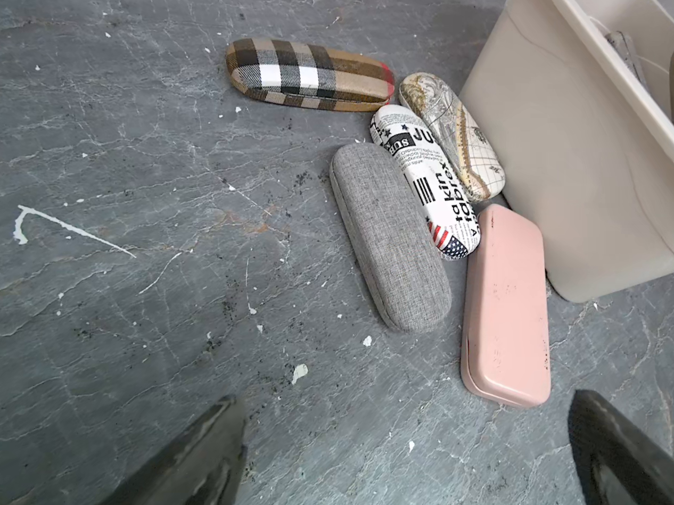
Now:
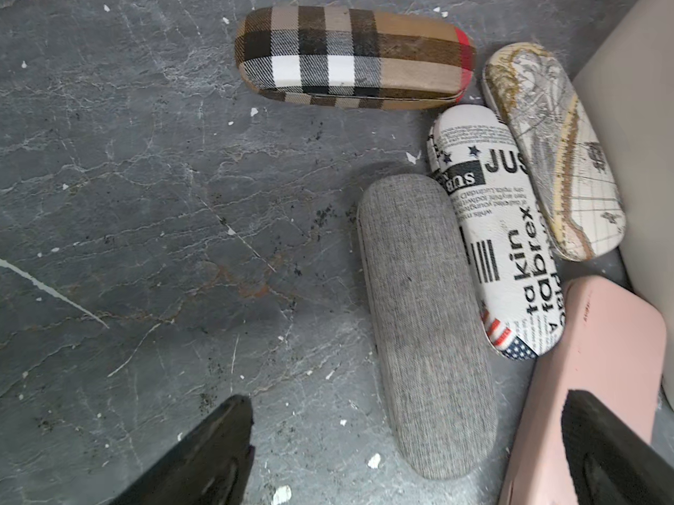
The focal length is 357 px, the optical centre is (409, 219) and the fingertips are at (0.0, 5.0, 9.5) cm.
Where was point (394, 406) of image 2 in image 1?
[380, 284]
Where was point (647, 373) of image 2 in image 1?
[536, 261]
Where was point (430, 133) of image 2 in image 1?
[372, 122]
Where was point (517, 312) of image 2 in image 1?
[450, 220]
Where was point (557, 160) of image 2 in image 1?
[456, 136]
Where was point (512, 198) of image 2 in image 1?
[433, 156]
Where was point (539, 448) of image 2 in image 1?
[480, 307]
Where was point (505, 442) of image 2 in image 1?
[457, 321]
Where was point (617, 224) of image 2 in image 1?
[500, 174]
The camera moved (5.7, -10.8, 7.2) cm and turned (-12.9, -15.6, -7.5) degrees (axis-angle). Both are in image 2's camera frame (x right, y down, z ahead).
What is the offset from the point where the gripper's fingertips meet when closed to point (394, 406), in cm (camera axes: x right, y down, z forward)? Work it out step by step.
Same point in image 1: (380, 284)
Lens distortion: small
Without the rotation = (380, 284) rotated by (12.9, 15.6, 7.5) degrees = (475, 205)
Disparity in y = 205 - 406 = -201 px
Pixels from centre = 205 - 219 = -14 px
Depth = (focal length · move down - pixels from centre · move ahead) / disparity = (357 · (-10.8) - (-14) · 7.2) / (-201) = (-3855.6 - (-100.8)) / (-201) = -3754.8 / (-201) = 18.7 cm
Right of the camera ≈ -0.8 cm
Down from the camera ≈ 9.2 cm
From the fingertips = (right, down, depth) - fingertips = (-0.8, 9.2, 18.7) - (0.0, 5.0, 9.5) = (-0.8, 4.2, 9.2) cm
Between the fingers? no
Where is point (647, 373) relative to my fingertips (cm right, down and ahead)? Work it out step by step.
Same point in image 1: (536, 261)
Lens distortion: small
Without the rotation = (536, 261) rotated by (12.9, 15.6, 7.5) degrees = (657, 206)
Disparity in y = 206 - 373 = -167 px
Pixels from centre = 206 - 219 = -13 px
Depth = (focal length · move down - pixels from centre · move ahead) / disparity = (357 · (-10.8) - (-13) · 7.2) / (-167) = (-3855.6 - (-93.6)) / (-167) = -3762 / (-167) = 22.5 cm
Right of the camera ≈ 15.0 cm
Down from the camera ≈ 9.2 cm
From the fingertips = (right, down, depth) - fingertips = (15.0, 9.2, 22.5) - (0.0, 5.0, 9.5) = (15.0, 4.2, 13.0) cm
Between the fingers? no
